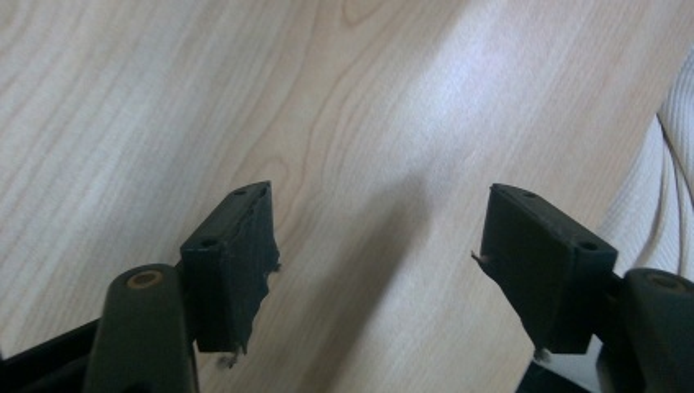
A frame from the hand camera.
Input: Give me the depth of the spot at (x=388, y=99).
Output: The camera is 0.129 m from the spot at (x=388, y=99).
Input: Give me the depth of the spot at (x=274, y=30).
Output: The camera is 0.123 m from the spot at (x=274, y=30).
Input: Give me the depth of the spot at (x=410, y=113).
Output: The camera is 0.130 m from the spot at (x=410, y=113).
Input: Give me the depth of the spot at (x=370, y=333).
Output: The camera is 0.130 m from the spot at (x=370, y=333).
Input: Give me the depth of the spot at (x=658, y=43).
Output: The camera is 0.143 m from the spot at (x=658, y=43).
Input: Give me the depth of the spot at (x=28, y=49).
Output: The camera is 0.114 m from the spot at (x=28, y=49).
